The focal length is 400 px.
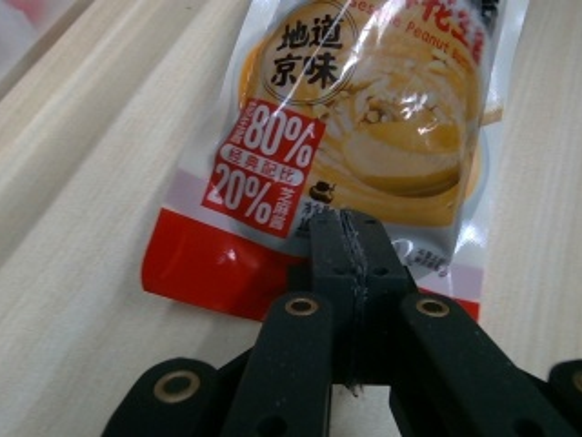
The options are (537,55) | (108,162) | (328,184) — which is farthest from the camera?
(537,55)

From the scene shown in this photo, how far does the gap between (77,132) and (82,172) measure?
0.043 feet

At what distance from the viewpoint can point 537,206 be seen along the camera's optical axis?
0.422 feet

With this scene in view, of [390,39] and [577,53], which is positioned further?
[577,53]

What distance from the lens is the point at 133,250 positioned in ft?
0.354

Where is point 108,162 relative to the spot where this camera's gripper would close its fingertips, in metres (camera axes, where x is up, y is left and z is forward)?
(0.022, 0.067, 0.003)

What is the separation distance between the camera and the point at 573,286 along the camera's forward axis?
121 mm

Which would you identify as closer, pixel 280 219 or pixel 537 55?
pixel 280 219

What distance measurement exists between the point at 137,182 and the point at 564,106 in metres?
0.154

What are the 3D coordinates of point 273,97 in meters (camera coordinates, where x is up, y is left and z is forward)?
(0.031, 0.004, 0.102)

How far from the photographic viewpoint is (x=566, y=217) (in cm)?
12.9

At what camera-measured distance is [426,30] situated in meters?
0.112

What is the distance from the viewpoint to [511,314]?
11.6 centimetres

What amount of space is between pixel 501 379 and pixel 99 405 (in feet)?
0.292

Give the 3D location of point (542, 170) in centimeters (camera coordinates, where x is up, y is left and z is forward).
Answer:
(1.7, -8.8, 13.4)

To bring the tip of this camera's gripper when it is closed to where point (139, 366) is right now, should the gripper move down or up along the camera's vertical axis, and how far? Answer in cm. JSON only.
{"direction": "down", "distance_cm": 3.0}

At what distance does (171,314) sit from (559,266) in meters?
0.119

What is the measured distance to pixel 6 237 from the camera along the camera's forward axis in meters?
0.105

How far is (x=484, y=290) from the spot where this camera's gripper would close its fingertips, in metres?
0.047

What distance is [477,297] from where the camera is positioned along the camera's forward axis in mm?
113

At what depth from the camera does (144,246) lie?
4.27 inches

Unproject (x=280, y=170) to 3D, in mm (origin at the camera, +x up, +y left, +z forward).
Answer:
(13, 3, 104)

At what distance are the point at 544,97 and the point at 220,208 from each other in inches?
5.07

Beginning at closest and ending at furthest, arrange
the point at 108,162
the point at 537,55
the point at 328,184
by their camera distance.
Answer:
1. the point at 328,184
2. the point at 108,162
3. the point at 537,55

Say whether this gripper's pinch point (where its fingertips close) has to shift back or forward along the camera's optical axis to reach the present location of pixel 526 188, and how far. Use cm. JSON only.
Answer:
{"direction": "forward", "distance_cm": 1.8}

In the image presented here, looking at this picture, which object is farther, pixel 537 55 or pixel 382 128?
pixel 537 55

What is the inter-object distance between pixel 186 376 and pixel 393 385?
0.128ft
